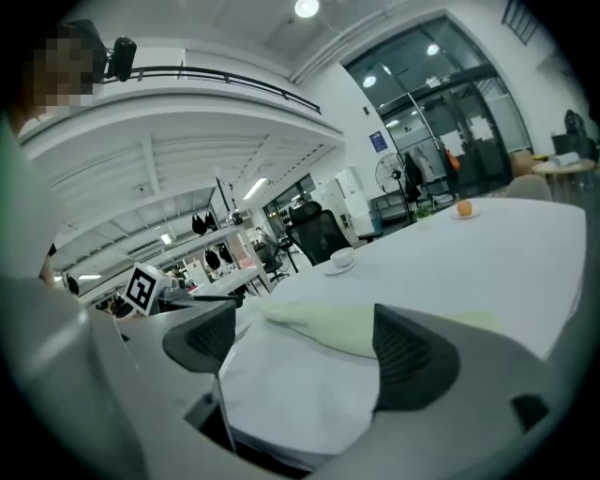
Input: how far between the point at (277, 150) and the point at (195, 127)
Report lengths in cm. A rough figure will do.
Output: Roughly 197 centimeters.
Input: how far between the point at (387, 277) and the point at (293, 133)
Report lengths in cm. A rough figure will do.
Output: Roughly 253 centimeters.
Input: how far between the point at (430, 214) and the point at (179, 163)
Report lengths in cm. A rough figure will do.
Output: Roughly 288 centimeters.
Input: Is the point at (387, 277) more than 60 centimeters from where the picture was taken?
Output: No.
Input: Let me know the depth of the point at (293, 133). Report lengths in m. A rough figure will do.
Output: Roughly 2.04 meters.
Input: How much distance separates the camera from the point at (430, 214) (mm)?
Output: Roughly 473 millimeters.
